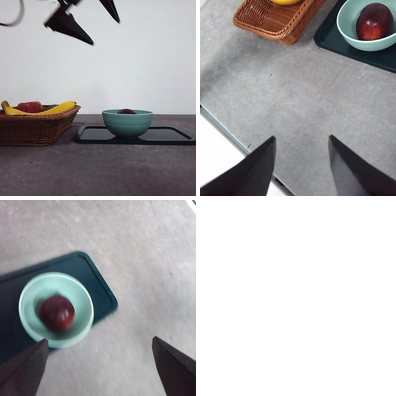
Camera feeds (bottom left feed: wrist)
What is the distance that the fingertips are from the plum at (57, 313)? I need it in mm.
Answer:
About 191 mm
